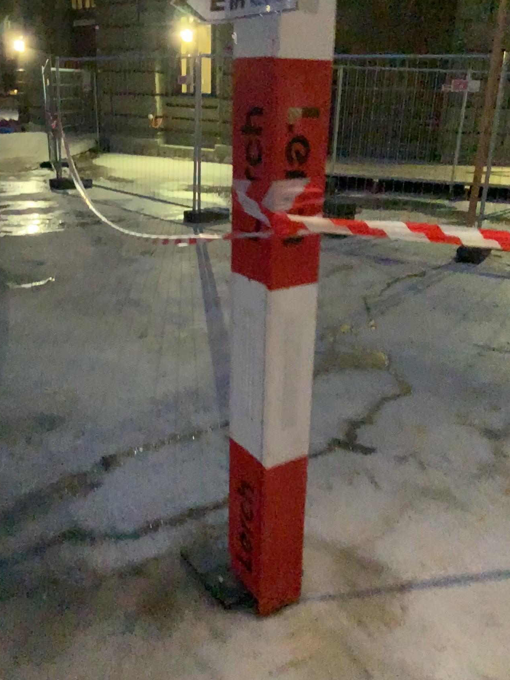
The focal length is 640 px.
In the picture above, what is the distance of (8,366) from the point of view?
3599 millimetres

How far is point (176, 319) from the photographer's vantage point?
462cm

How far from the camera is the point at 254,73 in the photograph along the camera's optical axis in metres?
1.38

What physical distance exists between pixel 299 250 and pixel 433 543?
52.8 inches

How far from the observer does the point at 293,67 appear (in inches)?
53.5

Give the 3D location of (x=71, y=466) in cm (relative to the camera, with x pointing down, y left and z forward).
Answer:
(52, 77, 265)

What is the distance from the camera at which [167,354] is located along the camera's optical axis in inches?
154

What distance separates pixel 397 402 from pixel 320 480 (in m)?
0.94

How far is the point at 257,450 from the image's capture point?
1677 mm

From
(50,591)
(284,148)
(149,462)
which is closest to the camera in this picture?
(284,148)

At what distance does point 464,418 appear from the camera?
3273 millimetres

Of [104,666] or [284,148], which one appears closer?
[284,148]

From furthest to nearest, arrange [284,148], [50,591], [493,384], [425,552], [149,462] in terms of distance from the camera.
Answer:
[493,384] → [149,462] → [425,552] → [50,591] → [284,148]

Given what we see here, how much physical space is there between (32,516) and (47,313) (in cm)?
246

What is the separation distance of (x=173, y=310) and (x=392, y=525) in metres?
2.86

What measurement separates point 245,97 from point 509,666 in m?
1.68

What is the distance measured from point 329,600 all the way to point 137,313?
310 cm

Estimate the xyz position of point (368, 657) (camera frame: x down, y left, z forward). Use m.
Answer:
(0.90, -0.32, 1.79)

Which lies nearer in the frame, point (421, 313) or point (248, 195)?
point (248, 195)

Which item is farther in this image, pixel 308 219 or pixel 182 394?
pixel 182 394

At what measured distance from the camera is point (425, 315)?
491 centimetres

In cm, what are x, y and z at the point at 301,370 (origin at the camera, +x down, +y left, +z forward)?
(8, -12, 164)

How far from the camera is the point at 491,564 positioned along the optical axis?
219cm
